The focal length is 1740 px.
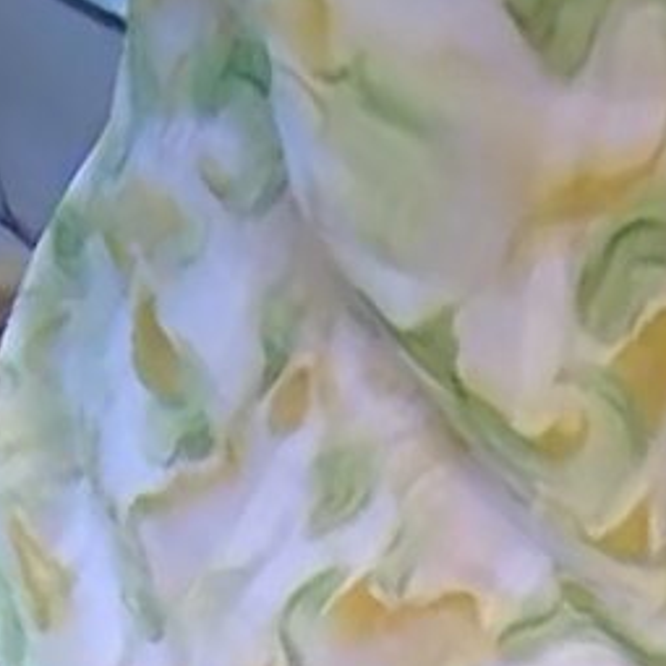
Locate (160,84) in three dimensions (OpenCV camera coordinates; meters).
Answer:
(-0.020, -0.029, 0.205)

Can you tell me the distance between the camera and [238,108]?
19.5 cm

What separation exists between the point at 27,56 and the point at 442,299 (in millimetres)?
691

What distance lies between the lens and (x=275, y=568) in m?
0.212

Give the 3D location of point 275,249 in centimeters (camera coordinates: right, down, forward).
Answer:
(-0.6, -0.9, 19.5)

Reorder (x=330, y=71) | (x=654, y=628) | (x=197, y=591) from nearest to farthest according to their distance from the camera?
(x=330, y=71) → (x=654, y=628) → (x=197, y=591)

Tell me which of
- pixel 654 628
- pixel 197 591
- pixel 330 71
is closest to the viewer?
pixel 330 71

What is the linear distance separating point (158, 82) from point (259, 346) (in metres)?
0.033

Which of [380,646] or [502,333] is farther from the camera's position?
[380,646]

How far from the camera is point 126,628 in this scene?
0.239 metres

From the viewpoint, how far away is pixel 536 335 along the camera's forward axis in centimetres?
17.0

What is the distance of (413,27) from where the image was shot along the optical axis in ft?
0.527

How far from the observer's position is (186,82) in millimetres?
199

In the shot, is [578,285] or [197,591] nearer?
[578,285]

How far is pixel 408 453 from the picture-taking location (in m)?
0.201

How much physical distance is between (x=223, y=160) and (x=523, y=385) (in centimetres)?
4.7

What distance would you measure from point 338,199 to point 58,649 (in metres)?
0.102

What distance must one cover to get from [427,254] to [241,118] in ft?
0.131

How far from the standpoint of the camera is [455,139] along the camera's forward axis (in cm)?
16.1

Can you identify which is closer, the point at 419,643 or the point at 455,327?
the point at 455,327

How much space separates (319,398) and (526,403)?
3.4cm

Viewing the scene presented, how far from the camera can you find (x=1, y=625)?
239mm

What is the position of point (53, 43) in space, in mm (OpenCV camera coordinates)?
(-130, -135, 815)
